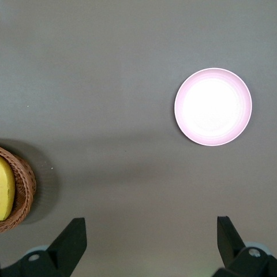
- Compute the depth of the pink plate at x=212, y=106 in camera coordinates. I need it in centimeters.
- That's 58.0 centimeters.
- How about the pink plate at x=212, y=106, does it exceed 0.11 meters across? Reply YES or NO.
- YES.
